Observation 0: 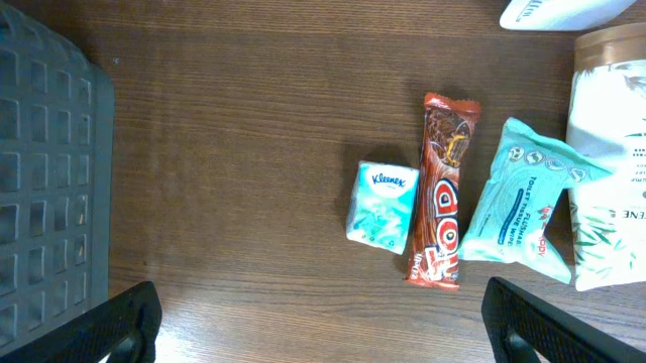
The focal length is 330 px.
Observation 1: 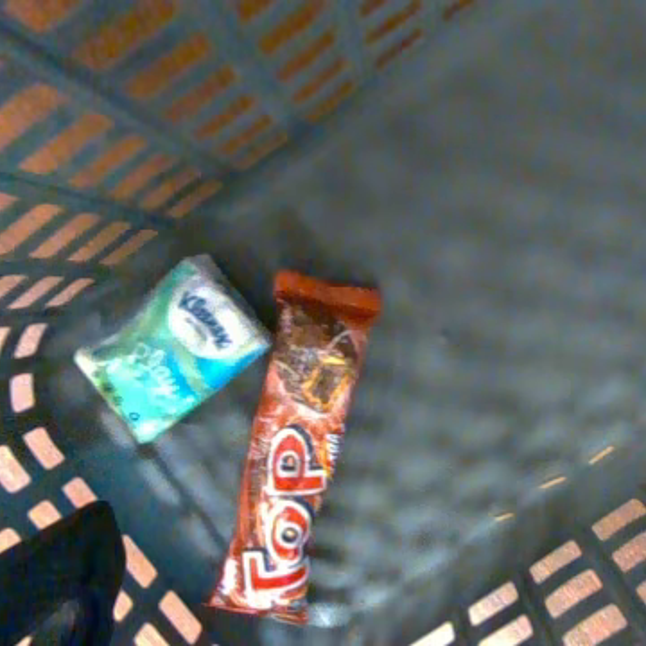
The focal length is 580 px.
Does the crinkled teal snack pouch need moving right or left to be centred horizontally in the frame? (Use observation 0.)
left
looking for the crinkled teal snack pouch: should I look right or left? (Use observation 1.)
left
